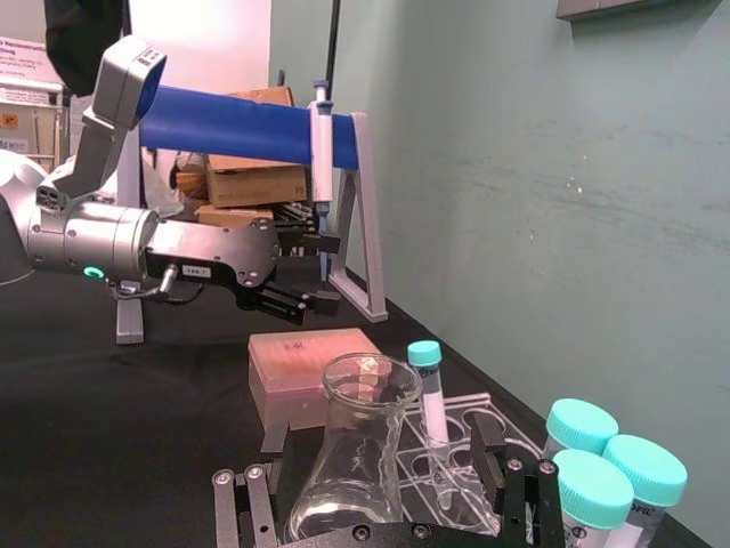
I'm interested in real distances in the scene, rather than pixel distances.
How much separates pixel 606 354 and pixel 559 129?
0.424 metres

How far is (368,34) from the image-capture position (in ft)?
4.860

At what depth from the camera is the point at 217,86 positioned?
2.589 meters

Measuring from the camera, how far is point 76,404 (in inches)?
14.90

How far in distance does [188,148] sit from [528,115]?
0.700 m

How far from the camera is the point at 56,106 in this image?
162.4cm

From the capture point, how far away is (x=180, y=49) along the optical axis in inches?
95.76

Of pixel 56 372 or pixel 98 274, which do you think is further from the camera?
pixel 56 372

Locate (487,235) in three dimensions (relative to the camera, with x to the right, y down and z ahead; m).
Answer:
(0.285, -0.091, 1.029)

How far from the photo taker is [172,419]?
0.377m

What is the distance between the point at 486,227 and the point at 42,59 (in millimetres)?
2176

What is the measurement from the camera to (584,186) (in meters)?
0.805

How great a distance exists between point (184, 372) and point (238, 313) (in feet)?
0.509

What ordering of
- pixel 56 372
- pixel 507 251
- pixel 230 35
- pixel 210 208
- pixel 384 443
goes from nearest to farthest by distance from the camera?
pixel 384 443 < pixel 56 372 < pixel 507 251 < pixel 210 208 < pixel 230 35

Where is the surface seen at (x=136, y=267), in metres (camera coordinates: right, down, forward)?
(-0.166, -0.006, 0.326)

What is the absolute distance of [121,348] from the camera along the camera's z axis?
1.546 feet

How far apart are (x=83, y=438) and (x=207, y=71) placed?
2.629 metres

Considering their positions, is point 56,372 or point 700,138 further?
point 700,138

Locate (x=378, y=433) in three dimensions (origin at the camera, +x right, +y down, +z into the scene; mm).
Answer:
(6, 66, 188)

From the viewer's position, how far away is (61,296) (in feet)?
1.869

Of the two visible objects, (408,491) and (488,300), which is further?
(488,300)

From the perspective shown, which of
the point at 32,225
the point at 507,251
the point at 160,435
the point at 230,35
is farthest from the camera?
the point at 230,35

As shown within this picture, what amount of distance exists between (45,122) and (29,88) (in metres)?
0.177
